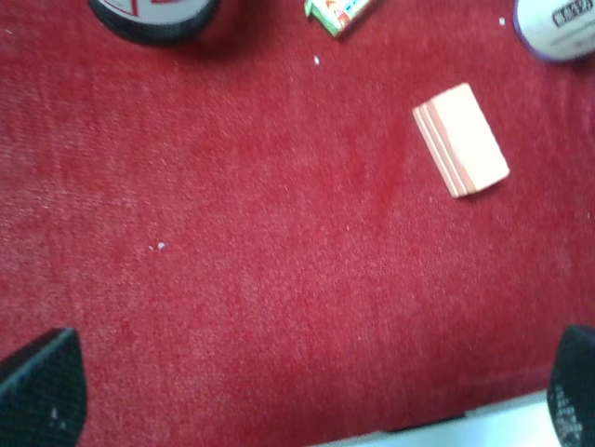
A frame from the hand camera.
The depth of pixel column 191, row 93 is 35 cm.
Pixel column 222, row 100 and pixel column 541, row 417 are 30 cm apart.
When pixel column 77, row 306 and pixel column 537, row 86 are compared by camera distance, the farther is pixel column 537, row 86.
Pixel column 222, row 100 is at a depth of 35 cm.
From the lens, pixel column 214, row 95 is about 35 cm away.
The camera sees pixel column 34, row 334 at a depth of 32 cm.
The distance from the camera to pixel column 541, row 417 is 39 cm.
